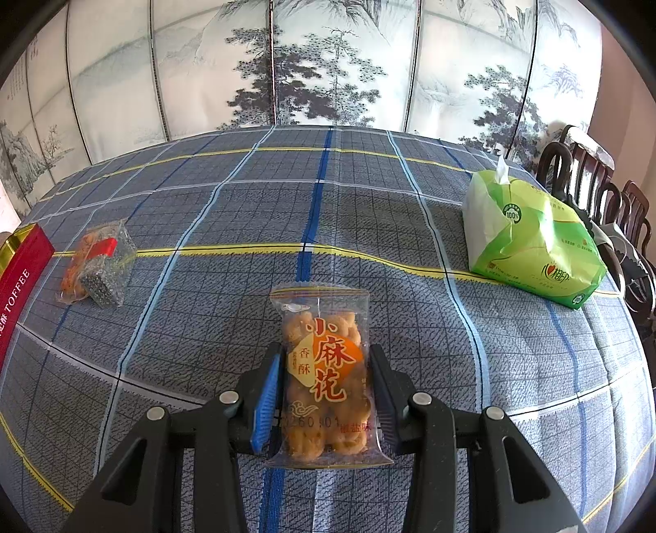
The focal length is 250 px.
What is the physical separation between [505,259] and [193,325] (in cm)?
21.0

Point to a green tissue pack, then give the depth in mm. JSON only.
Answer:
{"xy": [529, 242], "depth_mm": 130}

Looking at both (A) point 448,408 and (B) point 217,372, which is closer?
(A) point 448,408

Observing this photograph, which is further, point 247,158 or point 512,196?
point 247,158

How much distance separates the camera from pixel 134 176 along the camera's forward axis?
0.293 metres

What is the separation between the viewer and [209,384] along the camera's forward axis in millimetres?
114

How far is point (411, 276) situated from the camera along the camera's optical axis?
0.165m

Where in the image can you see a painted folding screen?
(328,61)

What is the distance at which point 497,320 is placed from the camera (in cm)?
14.1

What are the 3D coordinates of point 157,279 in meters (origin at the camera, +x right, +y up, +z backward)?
(-0.124, 0.004, -0.159)

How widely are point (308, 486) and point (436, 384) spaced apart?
80 mm

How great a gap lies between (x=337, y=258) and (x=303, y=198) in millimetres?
85

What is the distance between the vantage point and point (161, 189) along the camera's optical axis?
25.1 centimetres

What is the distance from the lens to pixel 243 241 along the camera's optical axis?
184 mm

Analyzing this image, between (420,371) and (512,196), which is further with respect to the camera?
(512,196)

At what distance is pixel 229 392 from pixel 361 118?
969 mm

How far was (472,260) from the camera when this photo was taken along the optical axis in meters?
0.167

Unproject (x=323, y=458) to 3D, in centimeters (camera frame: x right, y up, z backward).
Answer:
(0.0, -6.9, -8.2)

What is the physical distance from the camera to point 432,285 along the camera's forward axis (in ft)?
0.522
